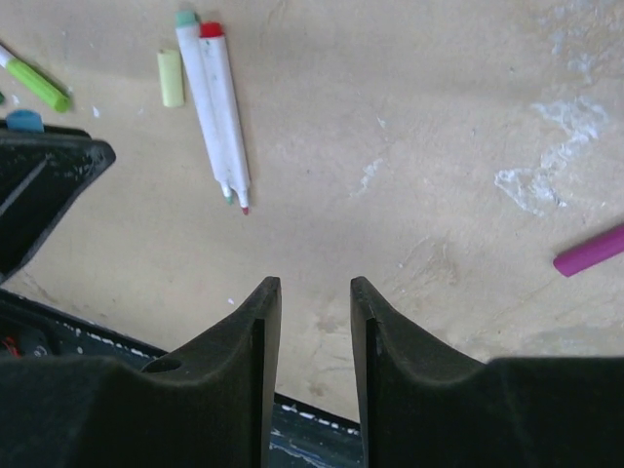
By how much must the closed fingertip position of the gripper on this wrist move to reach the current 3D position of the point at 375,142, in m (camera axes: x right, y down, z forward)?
(0.033, -0.067, 0.076)

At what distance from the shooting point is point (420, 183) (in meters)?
0.23

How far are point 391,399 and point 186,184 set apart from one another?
0.817ft

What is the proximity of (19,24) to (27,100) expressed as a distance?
0.169 feet

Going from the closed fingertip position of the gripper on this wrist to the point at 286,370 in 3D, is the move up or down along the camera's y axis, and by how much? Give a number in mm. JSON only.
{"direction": "down", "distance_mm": 98}

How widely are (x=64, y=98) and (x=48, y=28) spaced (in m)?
0.04

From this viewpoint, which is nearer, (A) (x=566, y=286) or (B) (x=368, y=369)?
(B) (x=368, y=369)

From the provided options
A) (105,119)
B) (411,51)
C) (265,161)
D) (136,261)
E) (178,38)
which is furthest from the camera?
(136,261)

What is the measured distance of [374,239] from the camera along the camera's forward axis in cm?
25.7

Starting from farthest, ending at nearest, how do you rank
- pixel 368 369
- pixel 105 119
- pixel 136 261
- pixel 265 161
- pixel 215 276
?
pixel 136 261, pixel 215 276, pixel 105 119, pixel 265 161, pixel 368 369

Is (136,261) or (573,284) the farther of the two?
(136,261)

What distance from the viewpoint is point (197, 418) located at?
5.2cm

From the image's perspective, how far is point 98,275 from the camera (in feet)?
1.25

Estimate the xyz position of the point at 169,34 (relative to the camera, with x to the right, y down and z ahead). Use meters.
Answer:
(-0.079, -0.110, 0.234)

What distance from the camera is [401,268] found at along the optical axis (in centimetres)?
26.2

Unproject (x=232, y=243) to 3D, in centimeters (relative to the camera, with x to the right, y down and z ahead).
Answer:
(-5.6, 0.7, 30.1)

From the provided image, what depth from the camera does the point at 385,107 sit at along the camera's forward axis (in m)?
0.21

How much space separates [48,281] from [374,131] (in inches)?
14.41

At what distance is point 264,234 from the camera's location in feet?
0.94

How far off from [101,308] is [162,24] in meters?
0.28

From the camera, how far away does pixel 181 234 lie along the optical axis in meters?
0.31

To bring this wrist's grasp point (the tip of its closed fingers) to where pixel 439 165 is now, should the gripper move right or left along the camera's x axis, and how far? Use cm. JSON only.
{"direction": "right", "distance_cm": 6.5}

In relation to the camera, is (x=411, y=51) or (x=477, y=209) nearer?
(x=411, y=51)

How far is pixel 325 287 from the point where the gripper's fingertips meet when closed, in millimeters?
144

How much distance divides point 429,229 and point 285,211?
90 millimetres

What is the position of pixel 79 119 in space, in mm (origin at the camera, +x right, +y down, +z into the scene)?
(-159, -79, 290)

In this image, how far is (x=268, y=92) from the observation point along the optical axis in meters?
0.23
